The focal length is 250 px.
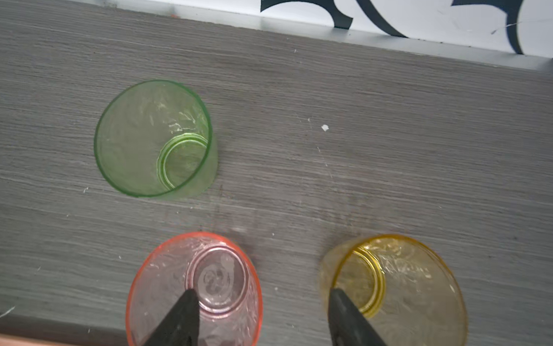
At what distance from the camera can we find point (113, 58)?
0.283m

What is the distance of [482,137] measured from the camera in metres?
0.287

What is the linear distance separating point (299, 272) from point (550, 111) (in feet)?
1.101

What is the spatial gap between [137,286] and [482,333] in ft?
0.989

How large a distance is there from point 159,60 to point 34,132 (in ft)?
0.507

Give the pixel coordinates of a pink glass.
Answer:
(221, 279)

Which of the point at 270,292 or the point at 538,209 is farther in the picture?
the point at 538,209

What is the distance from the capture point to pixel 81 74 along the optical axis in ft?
0.908

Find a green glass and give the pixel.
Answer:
[153, 137]

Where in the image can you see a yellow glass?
[401, 299]

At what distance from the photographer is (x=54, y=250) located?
9.38 inches

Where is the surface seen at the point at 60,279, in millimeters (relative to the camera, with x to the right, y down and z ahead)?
(-208, 96, 234)

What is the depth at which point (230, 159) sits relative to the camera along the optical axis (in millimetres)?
266

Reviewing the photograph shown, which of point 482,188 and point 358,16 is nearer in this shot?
point 482,188

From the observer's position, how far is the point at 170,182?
10.05 inches

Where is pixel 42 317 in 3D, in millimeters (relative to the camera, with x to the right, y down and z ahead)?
(-218, 125, 227)

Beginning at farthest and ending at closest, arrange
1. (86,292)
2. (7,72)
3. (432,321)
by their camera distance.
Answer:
1. (7,72)
2. (86,292)
3. (432,321)

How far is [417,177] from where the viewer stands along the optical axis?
273 mm

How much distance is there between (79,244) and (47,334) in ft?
0.249

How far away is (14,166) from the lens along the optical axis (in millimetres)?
252
